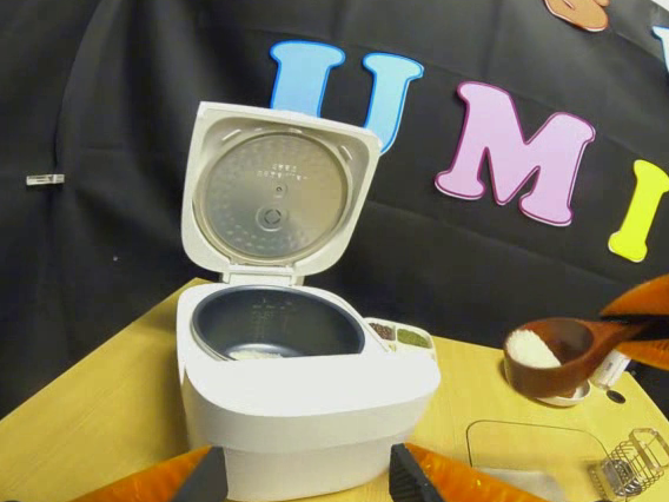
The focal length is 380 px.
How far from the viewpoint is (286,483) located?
27.9 cm

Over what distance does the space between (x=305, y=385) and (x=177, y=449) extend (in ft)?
0.736

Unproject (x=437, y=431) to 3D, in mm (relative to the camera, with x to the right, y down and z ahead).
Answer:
(155, 291, 471)

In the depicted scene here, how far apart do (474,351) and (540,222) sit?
36.6 cm

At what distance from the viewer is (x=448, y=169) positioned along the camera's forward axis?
2.533ft

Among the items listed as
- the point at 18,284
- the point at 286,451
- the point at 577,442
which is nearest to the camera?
the point at 286,451

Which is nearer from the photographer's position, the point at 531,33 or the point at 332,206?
the point at 332,206

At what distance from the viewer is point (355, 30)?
70.6 centimetres

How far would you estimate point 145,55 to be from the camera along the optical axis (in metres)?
0.713

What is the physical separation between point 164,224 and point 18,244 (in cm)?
37.4

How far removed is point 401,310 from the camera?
2.813 feet

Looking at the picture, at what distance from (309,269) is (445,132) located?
1.552ft

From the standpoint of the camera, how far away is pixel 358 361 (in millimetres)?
307

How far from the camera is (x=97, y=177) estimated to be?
76.5 centimetres

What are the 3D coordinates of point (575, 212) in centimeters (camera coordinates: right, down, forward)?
(57.2, -11.5, 75.9)

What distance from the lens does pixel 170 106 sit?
0.753 m

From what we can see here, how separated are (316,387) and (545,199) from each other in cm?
74.4

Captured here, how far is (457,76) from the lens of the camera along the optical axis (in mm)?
716

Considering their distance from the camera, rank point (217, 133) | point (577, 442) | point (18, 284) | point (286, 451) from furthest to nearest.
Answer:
point (18, 284) → point (577, 442) → point (217, 133) → point (286, 451)

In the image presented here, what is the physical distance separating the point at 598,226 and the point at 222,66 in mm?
986

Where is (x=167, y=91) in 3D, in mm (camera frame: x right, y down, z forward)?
(-373, -431, 742)

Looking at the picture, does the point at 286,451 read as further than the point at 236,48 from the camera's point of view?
No
